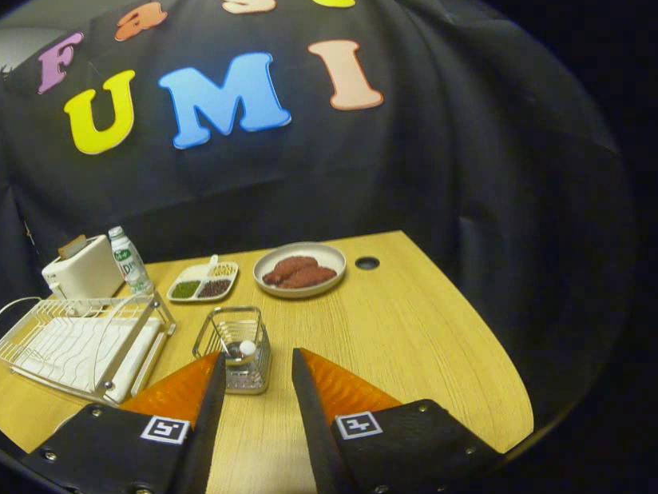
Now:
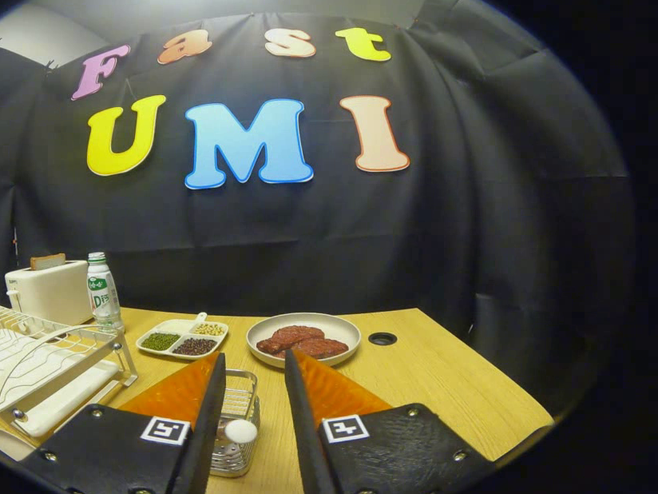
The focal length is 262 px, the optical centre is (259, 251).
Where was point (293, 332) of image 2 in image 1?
[291, 263]
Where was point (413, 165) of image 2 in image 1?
[386, 100]
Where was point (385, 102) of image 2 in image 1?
[353, 45]
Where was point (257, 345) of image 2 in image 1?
[263, 279]
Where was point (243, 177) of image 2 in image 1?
[226, 130]
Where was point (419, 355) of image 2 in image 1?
[398, 279]
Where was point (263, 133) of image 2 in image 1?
[237, 88]
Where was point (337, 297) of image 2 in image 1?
[328, 223]
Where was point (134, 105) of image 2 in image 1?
[105, 85]
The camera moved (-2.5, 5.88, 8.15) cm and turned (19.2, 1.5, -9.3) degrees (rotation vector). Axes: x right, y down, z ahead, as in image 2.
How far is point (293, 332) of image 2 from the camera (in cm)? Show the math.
Match in image 1: (291, 263)
Lens distortion: too large to triangulate
Depth by eye: about 44.1 cm
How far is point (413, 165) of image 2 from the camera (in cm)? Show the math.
Match in image 1: (386, 100)
Lens distortion: too large to triangulate
Depth by eye: about 60.3 cm
